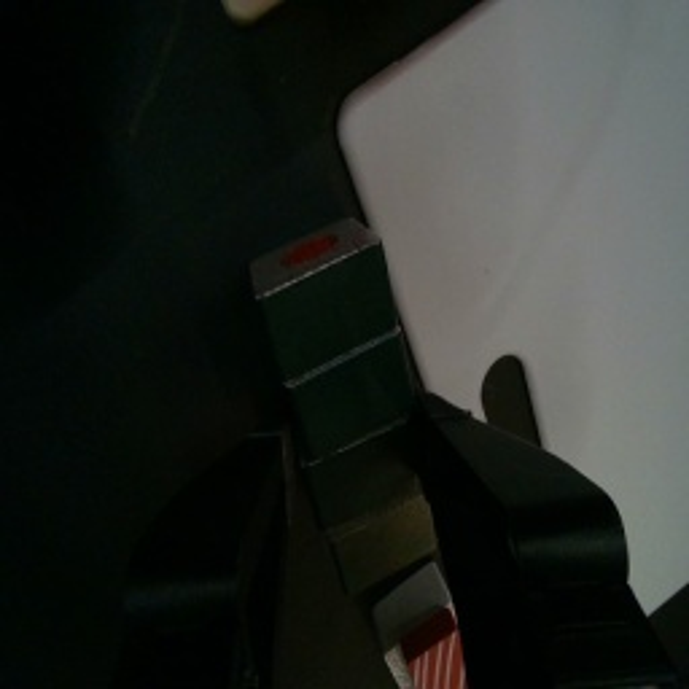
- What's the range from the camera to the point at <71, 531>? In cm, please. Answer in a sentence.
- The camera is 14.6 centimetres from the point at <71, 531>.
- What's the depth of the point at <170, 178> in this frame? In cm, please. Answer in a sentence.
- It's roughly 12.1 centimetres from the lens.
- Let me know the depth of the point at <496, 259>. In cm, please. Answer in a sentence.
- Its depth is about 15.3 centimetres.
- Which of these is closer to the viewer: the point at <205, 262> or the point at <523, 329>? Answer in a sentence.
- The point at <205, 262> sits closer.
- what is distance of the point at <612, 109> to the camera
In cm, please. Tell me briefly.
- 14.8 centimetres from the camera.
